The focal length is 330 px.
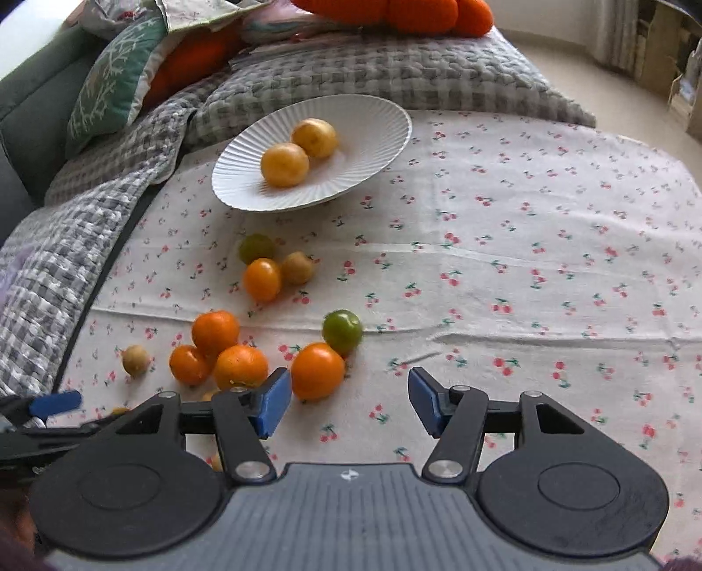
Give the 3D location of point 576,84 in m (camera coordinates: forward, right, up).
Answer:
(1.074, 1.155, 1.085)

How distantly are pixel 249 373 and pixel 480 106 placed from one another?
396 millimetres

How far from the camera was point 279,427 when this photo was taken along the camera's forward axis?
0.200 m

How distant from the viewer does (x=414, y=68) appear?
1.111 feet

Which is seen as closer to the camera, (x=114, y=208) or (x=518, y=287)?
(x=518, y=287)

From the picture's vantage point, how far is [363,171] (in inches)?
10.77

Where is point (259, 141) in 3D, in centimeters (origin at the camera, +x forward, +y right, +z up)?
(34.3, -10.5, 18.5)

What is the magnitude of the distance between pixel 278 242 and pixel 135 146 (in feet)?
1.211

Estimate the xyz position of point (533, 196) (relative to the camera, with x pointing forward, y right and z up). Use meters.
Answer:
(0.263, 0.174, 0.096)

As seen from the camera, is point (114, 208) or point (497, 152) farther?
point (114, 208)

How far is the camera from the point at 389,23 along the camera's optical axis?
0.365 m

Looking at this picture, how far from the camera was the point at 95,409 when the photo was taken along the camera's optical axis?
0.232 m

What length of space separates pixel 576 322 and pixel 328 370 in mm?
179

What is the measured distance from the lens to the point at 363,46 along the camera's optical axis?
39.0 cm

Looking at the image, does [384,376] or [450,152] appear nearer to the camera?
[384,376]

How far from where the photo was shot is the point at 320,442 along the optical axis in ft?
0.623

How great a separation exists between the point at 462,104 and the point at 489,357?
323mm

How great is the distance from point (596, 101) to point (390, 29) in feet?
4.327

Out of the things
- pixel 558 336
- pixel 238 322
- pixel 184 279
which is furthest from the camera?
pixel 184 279

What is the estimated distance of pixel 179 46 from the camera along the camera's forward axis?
0.439m

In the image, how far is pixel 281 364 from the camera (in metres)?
0.224

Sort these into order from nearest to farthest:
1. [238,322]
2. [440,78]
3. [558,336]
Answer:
[558,336], [238,322], [440,78]

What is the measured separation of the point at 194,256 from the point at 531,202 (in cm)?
33.4
